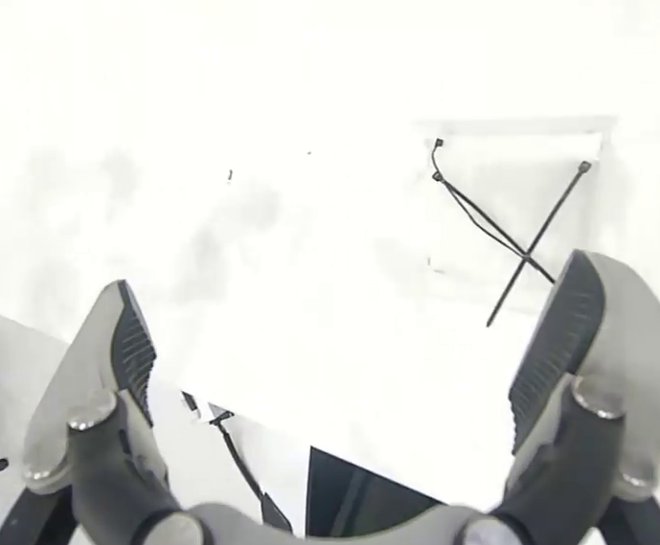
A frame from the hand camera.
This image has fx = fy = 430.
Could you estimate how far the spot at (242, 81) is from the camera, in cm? ~31.0cm.
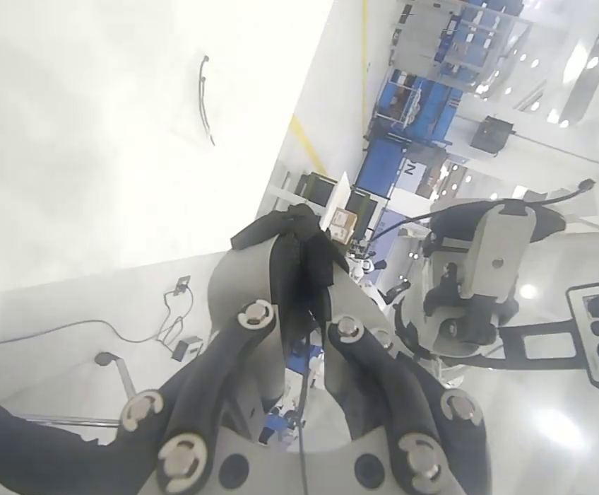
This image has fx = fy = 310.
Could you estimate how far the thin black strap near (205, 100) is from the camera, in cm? ~37.2cm.
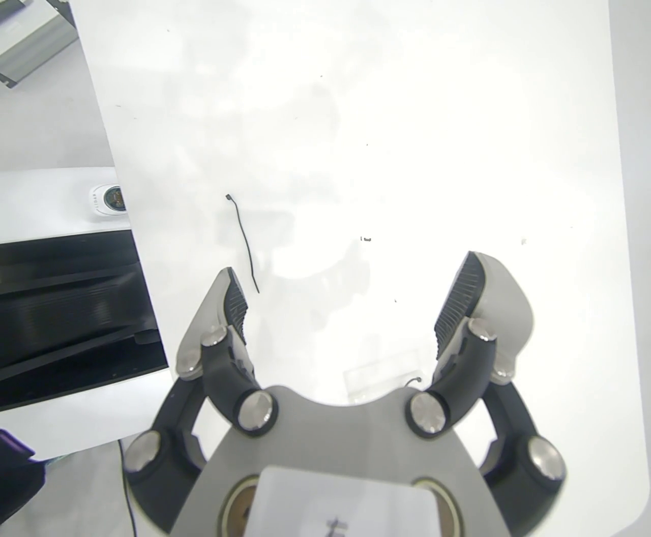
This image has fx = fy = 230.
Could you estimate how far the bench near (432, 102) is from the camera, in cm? ~25.4cm.
